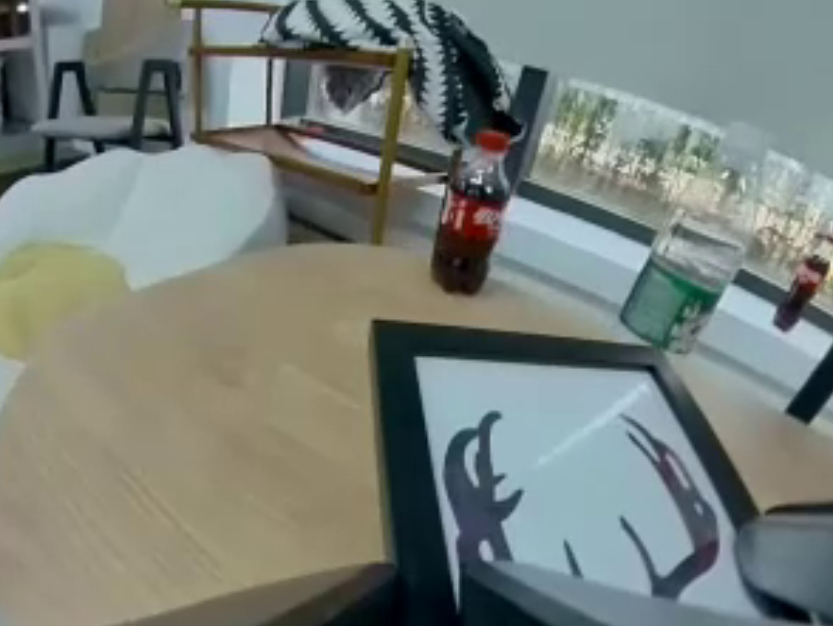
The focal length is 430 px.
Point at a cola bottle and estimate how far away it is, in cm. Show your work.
Pixel: (474, 202)
Edge pixels: (455, 289), (491, 132)
Size in pixels = √((491 - 455)² + (289 - 132)²) = 161 px
Actual size ≈ 16.9 cm
Distance from the camera = focal length · actual size / size in pixels = 430 · 16.9 / 161 = 45.1 cm
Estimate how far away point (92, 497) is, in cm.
19.0
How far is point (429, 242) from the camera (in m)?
1.192
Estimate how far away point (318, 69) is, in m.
1.441
